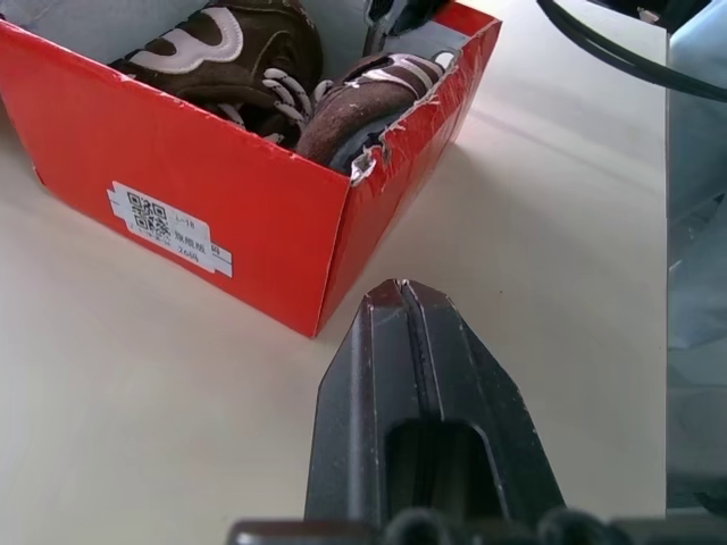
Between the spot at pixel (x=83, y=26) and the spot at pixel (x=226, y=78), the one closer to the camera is the spot at pixel (x=83, y=26).
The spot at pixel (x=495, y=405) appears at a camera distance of 6.1 centimeters.
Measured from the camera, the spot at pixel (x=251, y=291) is 18.2 centimeters away.
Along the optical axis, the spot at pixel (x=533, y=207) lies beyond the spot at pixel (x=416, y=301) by 18.9 centimeters.
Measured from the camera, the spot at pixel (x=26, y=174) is 21.1 centimeters away.
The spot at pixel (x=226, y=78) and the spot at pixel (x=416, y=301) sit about 17.3 centimeters from each other.
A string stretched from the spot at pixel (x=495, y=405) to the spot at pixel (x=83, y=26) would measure 20.3 centimeters.
